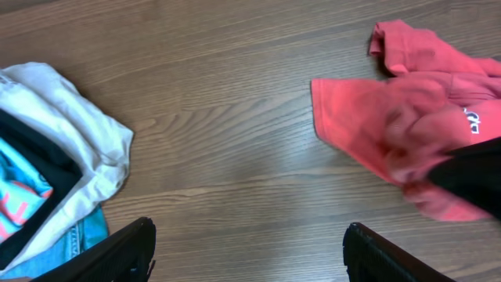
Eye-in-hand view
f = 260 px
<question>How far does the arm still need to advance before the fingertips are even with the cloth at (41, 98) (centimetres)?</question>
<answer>27.3 centimeters</answer>
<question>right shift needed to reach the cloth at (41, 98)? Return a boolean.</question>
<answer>False</answer>
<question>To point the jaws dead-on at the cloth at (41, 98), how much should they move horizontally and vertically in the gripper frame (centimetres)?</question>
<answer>Left by 29.6 centimeters / down by 2.9 centimeters</answer>
